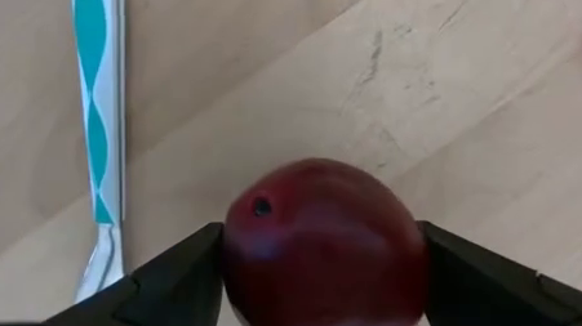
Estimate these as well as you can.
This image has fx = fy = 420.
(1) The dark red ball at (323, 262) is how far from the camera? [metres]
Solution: 0.081 metres
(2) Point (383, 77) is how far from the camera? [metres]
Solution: 0.119 metres
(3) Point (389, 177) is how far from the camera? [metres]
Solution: 0.123 metres
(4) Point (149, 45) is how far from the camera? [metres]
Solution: 0.111 metres
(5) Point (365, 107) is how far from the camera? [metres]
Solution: 0.120 metres
